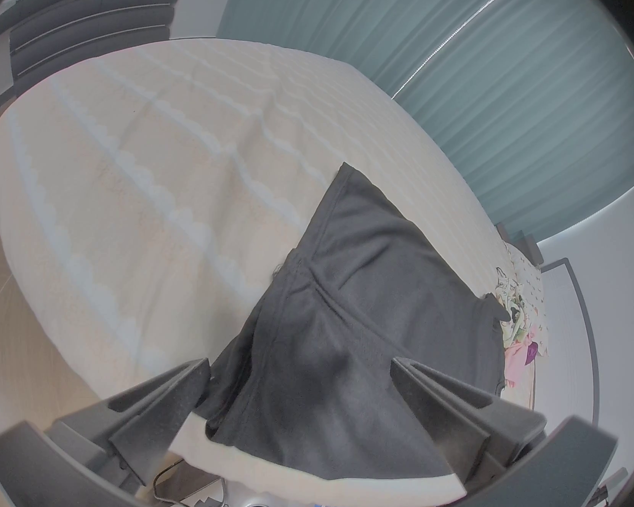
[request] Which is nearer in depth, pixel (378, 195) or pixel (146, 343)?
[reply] Pixel (146, 343), I think.
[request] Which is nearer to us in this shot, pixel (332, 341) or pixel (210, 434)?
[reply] Pixel (210, 434) is closer to the camera.
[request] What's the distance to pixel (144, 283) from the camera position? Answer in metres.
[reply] Looks like 0.094m.
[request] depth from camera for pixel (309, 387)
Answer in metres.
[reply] I'd say 0.114m.
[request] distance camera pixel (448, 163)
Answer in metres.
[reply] I'd say 0.905m.
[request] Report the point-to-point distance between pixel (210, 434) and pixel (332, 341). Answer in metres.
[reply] I'd say 0.102m.
